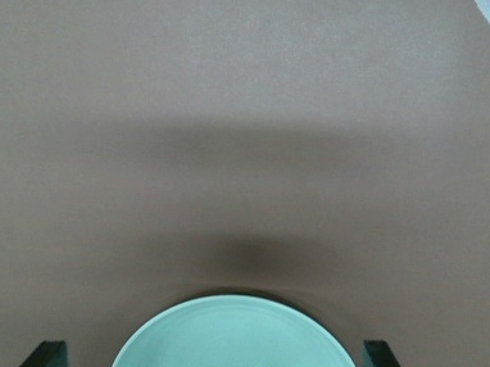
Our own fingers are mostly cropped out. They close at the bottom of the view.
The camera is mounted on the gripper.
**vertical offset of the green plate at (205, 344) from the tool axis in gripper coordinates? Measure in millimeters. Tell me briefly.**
It's 93 mm down in the gripper's frame.

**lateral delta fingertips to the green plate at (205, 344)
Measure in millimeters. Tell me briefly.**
About 22 mm left, I think.

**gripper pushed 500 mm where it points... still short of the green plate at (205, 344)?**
Nope.

